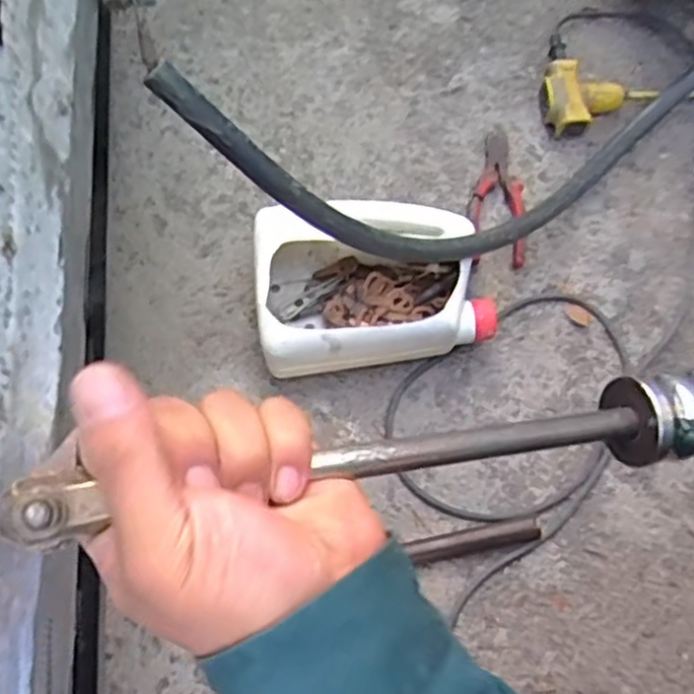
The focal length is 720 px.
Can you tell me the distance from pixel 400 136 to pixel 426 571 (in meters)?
0.49

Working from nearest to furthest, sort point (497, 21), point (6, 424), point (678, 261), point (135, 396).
point (135, 396), point (6, 424), point (678, 261), point (497, 21)

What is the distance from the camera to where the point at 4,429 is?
0.27 meters

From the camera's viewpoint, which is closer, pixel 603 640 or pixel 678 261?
pixel 603 640

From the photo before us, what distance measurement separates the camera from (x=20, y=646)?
265 mm

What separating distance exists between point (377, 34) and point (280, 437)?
772mm

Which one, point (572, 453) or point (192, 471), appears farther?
point (572, 453)

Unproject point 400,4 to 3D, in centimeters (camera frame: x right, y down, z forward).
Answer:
(6.8, -43.4, 91.3)

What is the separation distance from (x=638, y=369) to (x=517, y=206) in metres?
0.22

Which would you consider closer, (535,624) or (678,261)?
(535,624)

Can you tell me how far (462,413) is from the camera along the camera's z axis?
28.63 inches

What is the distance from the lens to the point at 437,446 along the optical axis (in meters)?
0.30

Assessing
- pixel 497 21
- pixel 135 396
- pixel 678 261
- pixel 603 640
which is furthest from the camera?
pixel 497 21

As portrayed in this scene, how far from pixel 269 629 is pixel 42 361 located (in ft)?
0.50

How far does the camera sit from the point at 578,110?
810mm

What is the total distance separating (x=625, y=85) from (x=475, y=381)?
0.40m

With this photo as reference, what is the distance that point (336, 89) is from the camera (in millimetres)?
882

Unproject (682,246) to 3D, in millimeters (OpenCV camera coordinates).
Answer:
(366, -109, 786)

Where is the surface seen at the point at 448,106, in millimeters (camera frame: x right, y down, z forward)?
(121, -287, 863)

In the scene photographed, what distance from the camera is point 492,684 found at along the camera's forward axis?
0.26m

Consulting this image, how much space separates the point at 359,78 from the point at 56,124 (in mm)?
603

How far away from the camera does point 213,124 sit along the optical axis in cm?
50.6

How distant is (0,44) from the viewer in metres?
0.31
